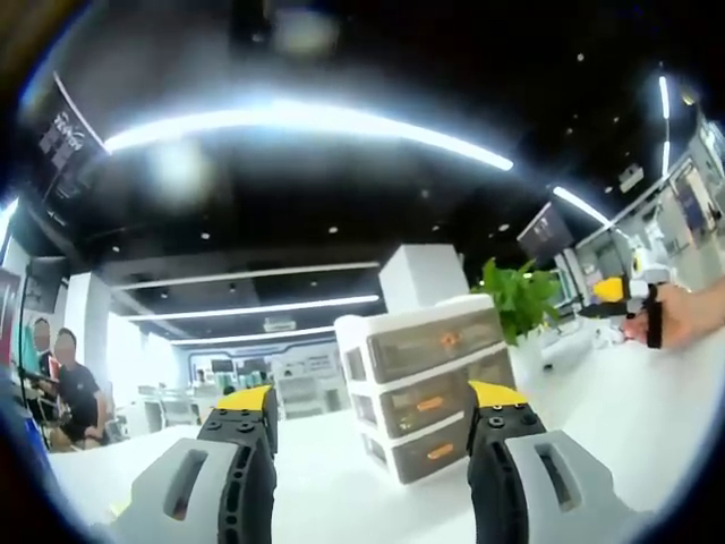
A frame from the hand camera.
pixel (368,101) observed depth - 174 cm
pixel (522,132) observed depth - 221 cm
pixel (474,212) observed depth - 348 cm
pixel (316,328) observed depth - 545 cm
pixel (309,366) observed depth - 509 cm
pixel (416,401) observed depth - 25 cm
